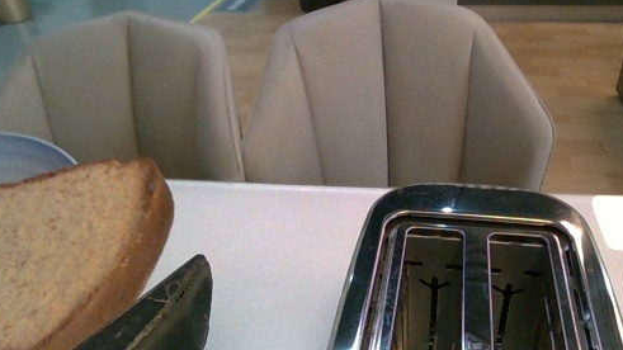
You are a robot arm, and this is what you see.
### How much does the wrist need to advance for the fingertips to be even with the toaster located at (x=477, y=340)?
10.5 cm

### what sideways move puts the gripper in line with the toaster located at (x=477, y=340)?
4.4 cm to the right

